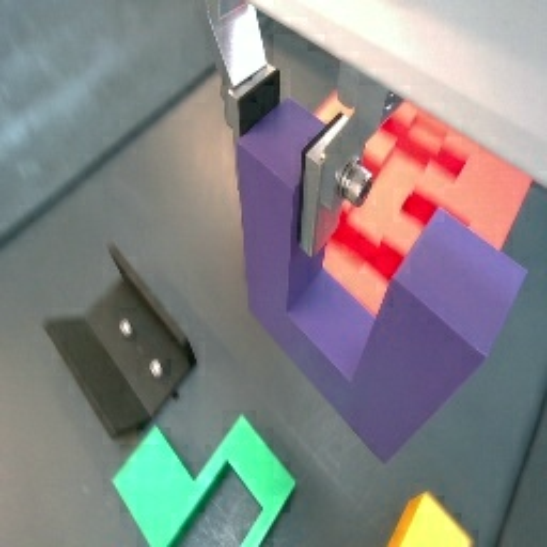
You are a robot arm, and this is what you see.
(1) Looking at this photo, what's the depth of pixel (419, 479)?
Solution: Roughly 0.29 metres from the viewpoint.
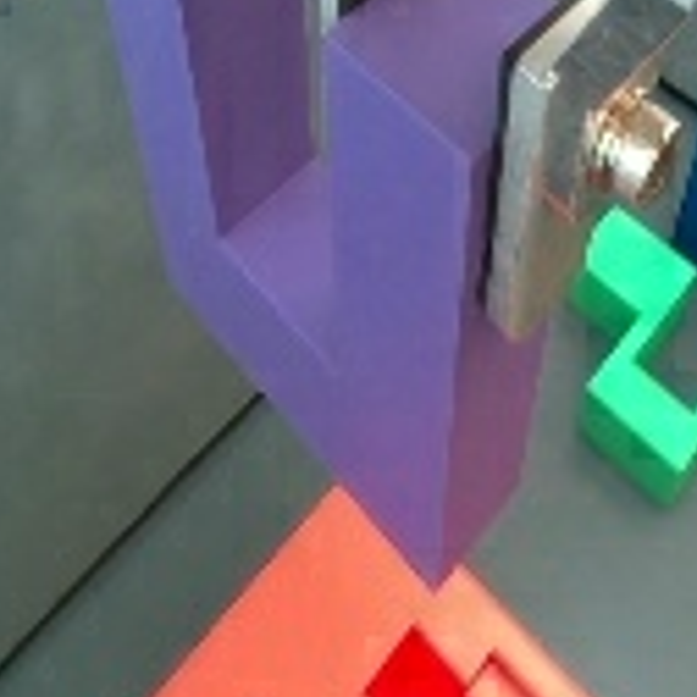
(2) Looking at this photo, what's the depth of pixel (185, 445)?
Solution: Roughly 0.48 metres from the viewpoint.
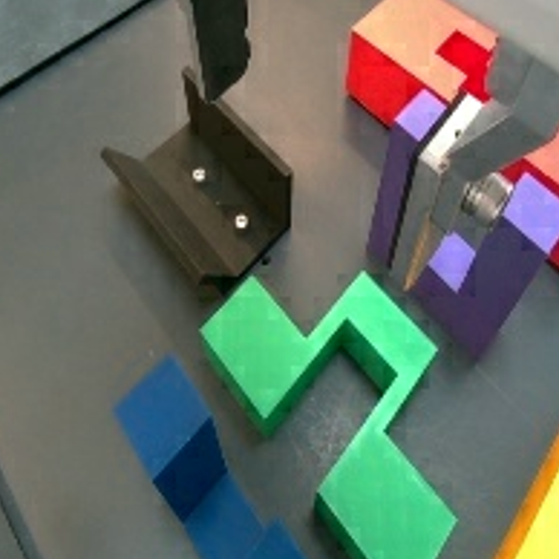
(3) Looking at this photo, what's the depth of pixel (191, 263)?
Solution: Roughly 0.29 metres from the viewpoint.
